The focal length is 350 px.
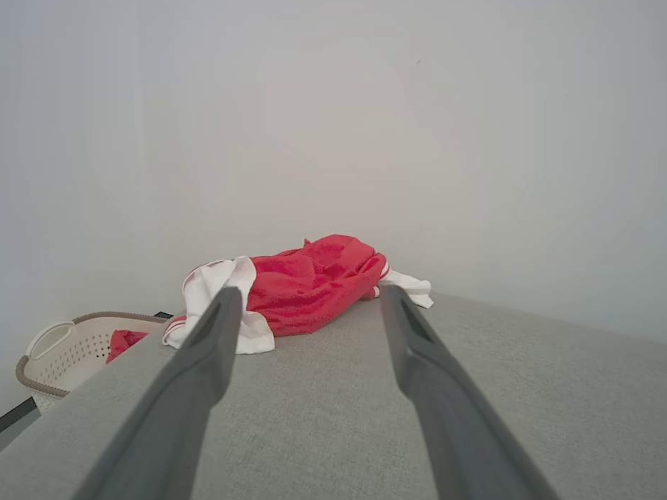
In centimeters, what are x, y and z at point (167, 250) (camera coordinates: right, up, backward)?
(-43.7, -0.2, -90.8)

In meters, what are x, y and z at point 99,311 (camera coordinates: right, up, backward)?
(-0.546, -0.144, -0.796)

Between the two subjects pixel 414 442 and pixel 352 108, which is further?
pixel 352 108

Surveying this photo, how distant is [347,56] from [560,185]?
16.70 inches

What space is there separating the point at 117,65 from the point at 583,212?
94.7 centimetres

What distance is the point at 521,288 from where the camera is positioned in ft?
2.236

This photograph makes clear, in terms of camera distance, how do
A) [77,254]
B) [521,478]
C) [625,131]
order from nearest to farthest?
[521,478] < [625,131] < [77,254]

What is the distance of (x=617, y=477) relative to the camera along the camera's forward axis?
0.255 metres

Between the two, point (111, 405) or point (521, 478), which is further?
point (111, 405)

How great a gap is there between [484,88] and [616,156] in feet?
0.778

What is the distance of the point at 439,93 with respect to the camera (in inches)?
23.20

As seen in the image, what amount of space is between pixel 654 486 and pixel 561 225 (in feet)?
1.517

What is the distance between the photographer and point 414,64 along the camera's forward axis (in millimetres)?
581

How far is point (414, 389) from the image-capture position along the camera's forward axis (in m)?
0.077

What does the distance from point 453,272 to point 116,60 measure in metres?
0.820

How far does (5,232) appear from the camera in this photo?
56.1cm

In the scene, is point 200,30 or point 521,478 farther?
point 200,30

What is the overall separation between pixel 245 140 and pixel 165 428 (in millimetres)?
716

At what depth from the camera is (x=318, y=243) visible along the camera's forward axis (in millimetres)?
491

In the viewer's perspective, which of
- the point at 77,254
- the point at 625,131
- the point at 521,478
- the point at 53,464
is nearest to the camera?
the point at 521,478

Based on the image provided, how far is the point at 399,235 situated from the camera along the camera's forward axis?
0.705 m

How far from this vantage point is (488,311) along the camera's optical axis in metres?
0.467

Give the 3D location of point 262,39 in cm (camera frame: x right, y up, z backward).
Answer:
(-13.0, 38.8, -62.3)
